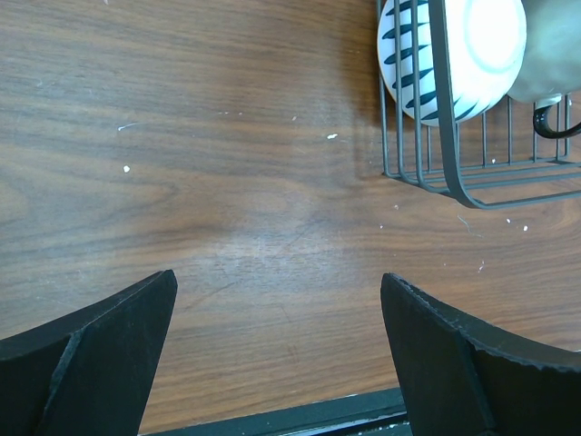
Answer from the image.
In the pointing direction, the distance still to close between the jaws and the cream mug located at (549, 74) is 17.0 cm.
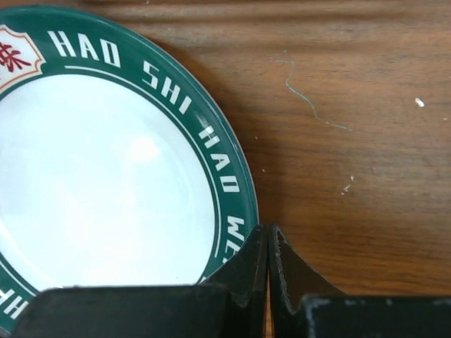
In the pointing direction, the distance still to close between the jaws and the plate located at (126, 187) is 4.0 cm.
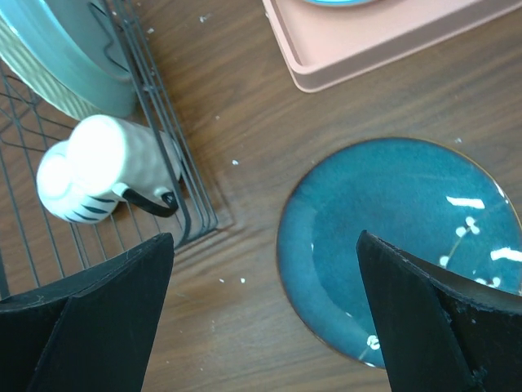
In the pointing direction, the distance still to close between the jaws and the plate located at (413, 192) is 11.6 cm.
